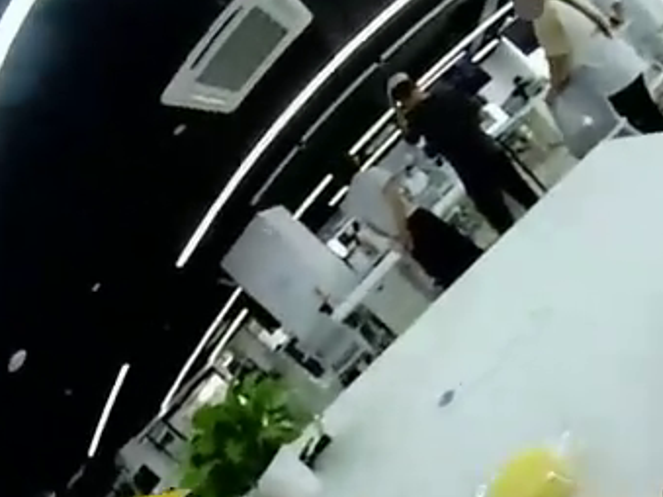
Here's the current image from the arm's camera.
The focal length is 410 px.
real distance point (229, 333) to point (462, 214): 12.6 feet
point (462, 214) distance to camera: 12.0 feet
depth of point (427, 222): 9.0 feet
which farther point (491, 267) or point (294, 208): point (294, 208)
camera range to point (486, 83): 10.3 feet
